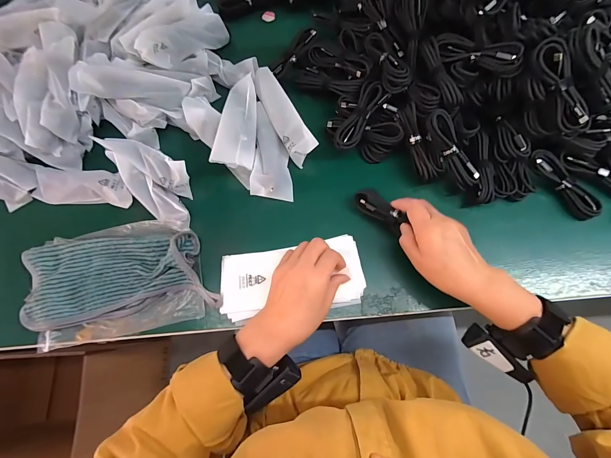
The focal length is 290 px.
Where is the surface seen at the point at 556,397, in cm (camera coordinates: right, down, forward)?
(25.9, 17.4, 30.0)

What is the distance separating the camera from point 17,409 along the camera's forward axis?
0.964 m

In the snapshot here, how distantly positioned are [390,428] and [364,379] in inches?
5.31

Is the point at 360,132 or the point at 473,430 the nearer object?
the point at 473,430

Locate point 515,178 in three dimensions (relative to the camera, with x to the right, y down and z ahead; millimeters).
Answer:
(287, -70, 398)

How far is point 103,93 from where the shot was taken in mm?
417

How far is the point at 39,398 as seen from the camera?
1.018 metres

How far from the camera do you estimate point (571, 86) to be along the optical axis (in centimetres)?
34.2

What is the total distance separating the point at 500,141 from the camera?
0.402 m

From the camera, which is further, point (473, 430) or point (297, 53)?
point (297, 53)

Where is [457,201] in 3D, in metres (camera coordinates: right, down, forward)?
(0.221, -0.041, 0.423)

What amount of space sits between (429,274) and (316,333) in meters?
0.261

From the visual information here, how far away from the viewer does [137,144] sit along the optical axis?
41.4 centimetres

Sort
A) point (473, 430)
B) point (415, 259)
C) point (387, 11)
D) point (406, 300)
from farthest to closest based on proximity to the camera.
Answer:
point (387, 11) > point (406, 300) > point (415, 259) > point (473, 430)

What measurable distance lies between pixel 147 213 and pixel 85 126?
171 mm

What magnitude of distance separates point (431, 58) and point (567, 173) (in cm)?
24.5

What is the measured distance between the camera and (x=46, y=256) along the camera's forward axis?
1.249 ft

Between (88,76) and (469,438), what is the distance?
1.940 feet

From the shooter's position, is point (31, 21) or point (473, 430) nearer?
point (473, 430)

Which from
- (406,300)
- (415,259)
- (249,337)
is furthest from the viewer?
(406,300)

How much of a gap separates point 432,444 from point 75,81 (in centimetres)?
57.7

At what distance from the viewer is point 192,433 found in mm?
269

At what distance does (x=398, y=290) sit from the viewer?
37.7cm
